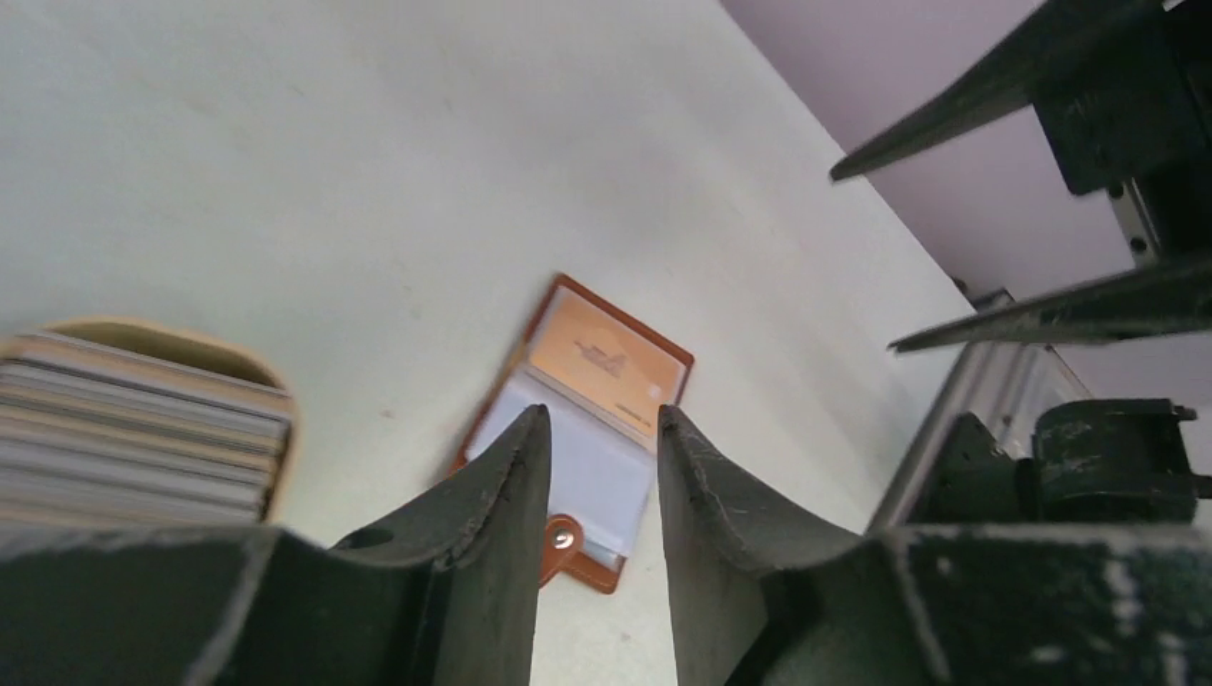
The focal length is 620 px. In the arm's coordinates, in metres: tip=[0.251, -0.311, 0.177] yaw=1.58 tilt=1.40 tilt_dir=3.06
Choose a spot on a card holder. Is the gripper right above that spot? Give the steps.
Card holder: at (595, 365)
Spot straight below the gripper: (433, 541)
Offset right in the image ≈ 0.076 m
Offset up in the image ≈ 0.103 m
Image right, in the arm's axes = (cos(yaw), sin(yaw)) = (cos(1.58), sin(1.58)) = (-0.009, 1.000)
Image up, in the arm's axes = (-sin(yaw), cos(yaw)) = (-1.000, -0.009)
Move = offset right × image right + offset up × image up = 0.076 × (-0.009, 1.000) + 0.103 × (-1.000, -0.009) = (-0.104, 0.075) m
New position = tip + move = (0.251, -0.311) + (-0.104, 0.075) = (0.147, -0.236) m
Length of the move = √((-0.104)² + 0.075²) = 0.128 m
Lined up (within 0.02 m)? 0.128 ≥ 0.02, so no
